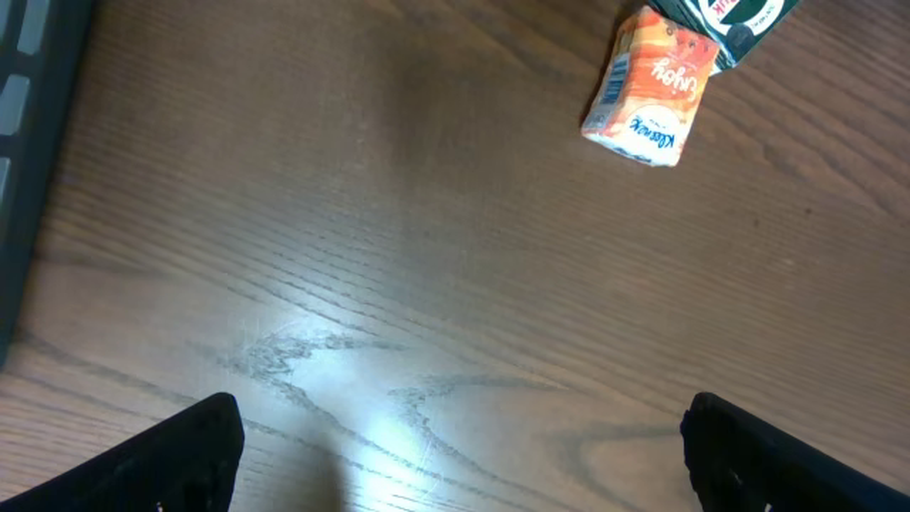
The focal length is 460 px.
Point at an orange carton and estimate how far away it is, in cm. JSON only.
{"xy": [640, 120], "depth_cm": 25.1}
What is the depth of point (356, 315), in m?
0.28
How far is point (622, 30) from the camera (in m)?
0.26
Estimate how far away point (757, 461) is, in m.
0.07
